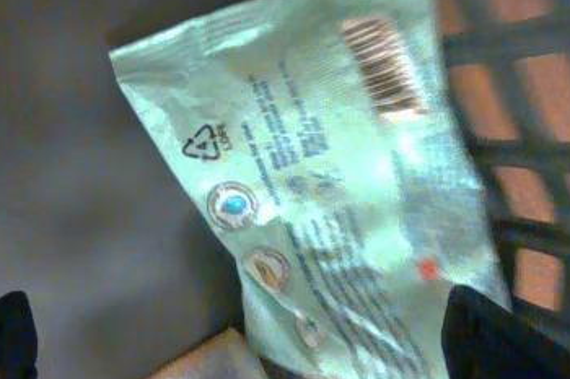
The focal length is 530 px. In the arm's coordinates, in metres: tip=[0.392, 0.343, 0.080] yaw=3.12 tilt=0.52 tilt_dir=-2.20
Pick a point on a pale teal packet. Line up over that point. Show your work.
Pale teal packet: pixel (285, 88)
Going straight down, the gripper lands at: (177, 243)
Offset right in the picture ≈ 0.022 m
Offset up in the picture ≈ 0.043 m
Picture right, in the arm's axes = (cos(yaw), sin(yaw)) = (cos(3.12), sin(3.12)) = (-1.000, 0.022)
Picture up, in the arm's axes = (-sin(yaw), cos(yaw)) = (-0.022, -1.000)
Move = offset right × picture right + offset up × picture up = 0.022 × (-1.000, 0.022) + 0.043 × (-0.022, -1.000) = (-0.023, -0.043) m
Goal = tip + move = (0.392, 0.343) + (-0.023, -0.043) = (0.369, 0.300) m
Length of the move = √((-0.023)² + (-0.043)²) = 0.049 m
Lined up to begin with (within 0.02 m)? 0.049 ≥ 0.02, so no
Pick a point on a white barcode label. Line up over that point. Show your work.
White barcode label: pixel (368, 33)
Going straight down, the gripper lands at: (177, 243)
Offset right in the picture ≈ 0.043 m
Offset up in the picture ≈ 0.058 m
Picture right, in the arm's axes = (cos(yaw), sin(yaw)) = (cos(3.12), sin(3.12)) = (-1.000, 0.022)
Picture up, in the arm's axes = (-sin(yaw), cos(yaw)) = (-0.022, -1.000)
Move = offset right × picture right + offset up × picture up = 0.043 × (-1.000, 0.022) + 0.058 × (-0.022, -1.000) = (-0.044, -0.057) m
Goal = tip + move = (0.392, 0.343) + (-0.044, -0.057) = (0.348, 0.286) m
Length of the move = √((-0.044)² + (-0.057)²) = 0.072 m
Lined up to begin with (within 0.02 m)? 0.072 ≥ 0.02, so no
